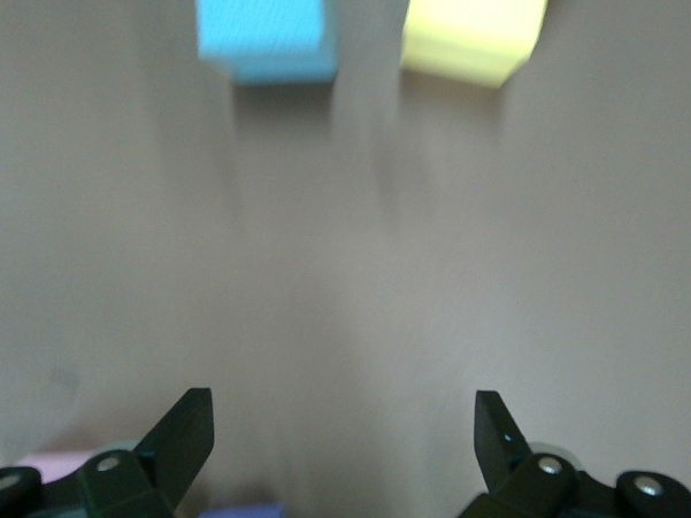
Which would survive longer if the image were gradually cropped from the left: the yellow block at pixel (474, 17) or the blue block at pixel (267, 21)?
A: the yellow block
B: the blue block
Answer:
A
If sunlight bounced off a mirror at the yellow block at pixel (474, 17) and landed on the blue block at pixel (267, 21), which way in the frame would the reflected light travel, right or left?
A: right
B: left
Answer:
B
